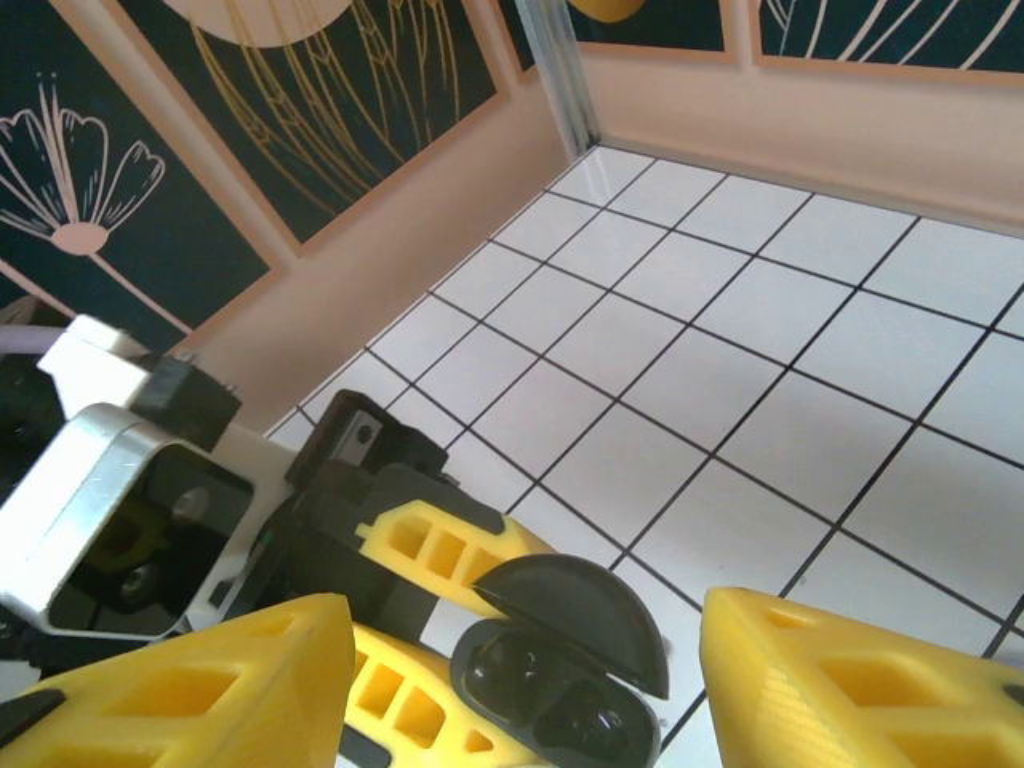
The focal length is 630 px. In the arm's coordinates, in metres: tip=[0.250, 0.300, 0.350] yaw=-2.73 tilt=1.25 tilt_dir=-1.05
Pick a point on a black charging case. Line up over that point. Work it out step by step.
Black charging case: pixel (552, 712)
Spot straight below the gripper: (611, 725)
Gap right in the image ≈ -0.011 m
Gap up in the image ≈ 0.004 m
Image right, in the arm's axes = (cos(yaw), sin(yaw)) = (cos(-2.73), sin(-2.73)) = (-0.916, -0.400)
Image up, in the arm's axes = (-sin(yaw), cos(yaw)) = (0.400, -0.916)
Move = gap right × image right + gap up × image up = -0.011 × (-0.916, -0.400) + 0.004 × (0.400, -0.916) = (0.012, 0.001) m
Goal = tip + move = (0.250, 0.300) + (0.012, 0.001) = (0.262, 0.301) m
Distance to move = √(0.012² + 0.001²) = 0.012 m
Lined up before moving (within 0.02 m)? 0.012 < 0.02, so yes
